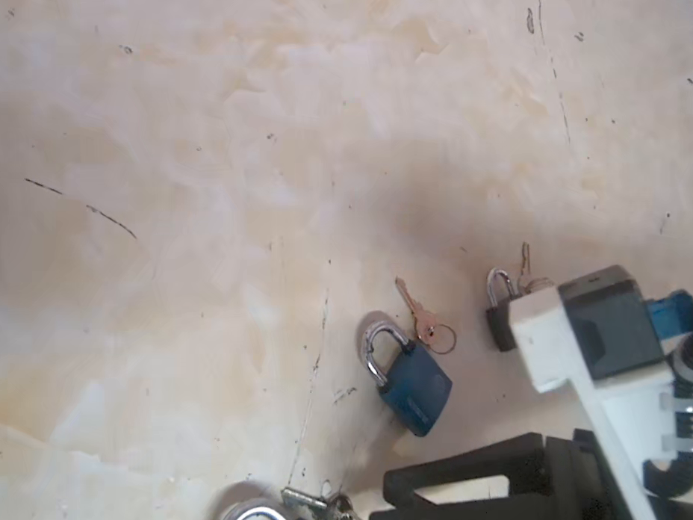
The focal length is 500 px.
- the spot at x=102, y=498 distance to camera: 19.5 centimeters
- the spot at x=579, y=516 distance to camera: 18.9 centimeters
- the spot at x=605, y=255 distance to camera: 44.3 centimeters
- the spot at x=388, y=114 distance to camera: 32.4 centimeters
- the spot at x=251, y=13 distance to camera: 27.8 centimeters
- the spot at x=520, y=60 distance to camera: 42.0 centimeters
